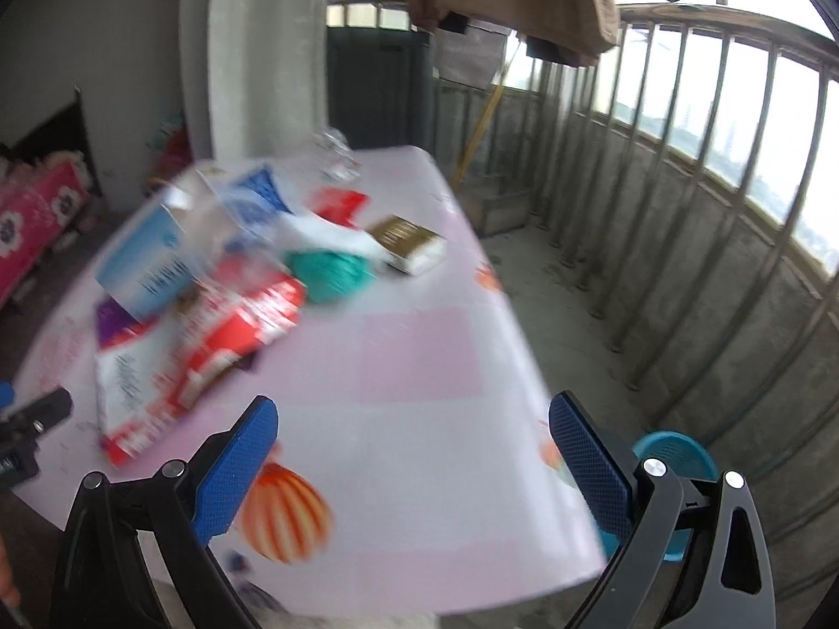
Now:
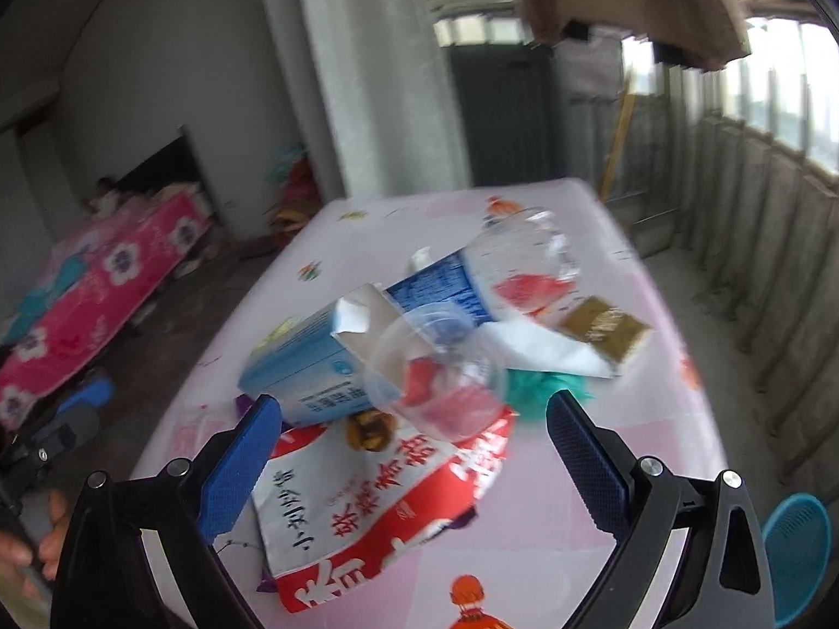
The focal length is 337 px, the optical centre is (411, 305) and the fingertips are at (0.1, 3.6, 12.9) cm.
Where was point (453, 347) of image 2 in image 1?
[252, 225]
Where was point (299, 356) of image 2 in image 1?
[140, 238]
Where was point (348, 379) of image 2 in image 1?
[173, 251]
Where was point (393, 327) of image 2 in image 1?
[208, 205]
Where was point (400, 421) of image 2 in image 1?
[208, 287]
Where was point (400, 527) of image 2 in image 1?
[195, 361]
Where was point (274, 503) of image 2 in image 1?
[114, 380]
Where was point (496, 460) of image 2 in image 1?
[284, 319]
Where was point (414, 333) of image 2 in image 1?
[222, 209]
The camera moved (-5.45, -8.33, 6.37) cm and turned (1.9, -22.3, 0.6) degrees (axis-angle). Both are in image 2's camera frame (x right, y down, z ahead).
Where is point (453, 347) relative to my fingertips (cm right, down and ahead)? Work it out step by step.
Match in image 1: (252, 225)
Lens distortion: too large to triangulate
Depth ≈ 18.8 cm
Right of the camera = (x − centre x) × depth / focal length = (453 − 411) × 18.8 / 337 = 2.3 cm
Down from the camera = (y − centre y) × depth / focal length = (347 − 305) × 18.8 / 337 = 2.3 cm
Offset = (right, down, depth) − fingertips = (2.3, 2.3, 18.8) − (0.1, 3.6, 12.9) = (2.2, -1.3, 5.9) cm
Between the fingers? no
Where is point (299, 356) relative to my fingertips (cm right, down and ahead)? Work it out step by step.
Match in image 1: (140, 238)
Lens distortion: too large to triangulate
Depth ≈ 21.5 cm
Right of the camera ≈ -7.5 cm
Down from the camera ≈ 3.4 cm
Offset = (right, down, depth) − fingertips = (-7.5, 3.4, 21.5) − (0.1, 3.6, 12.9) = (-7.6, -0.2, 8.6) cm
Between the fingers? no
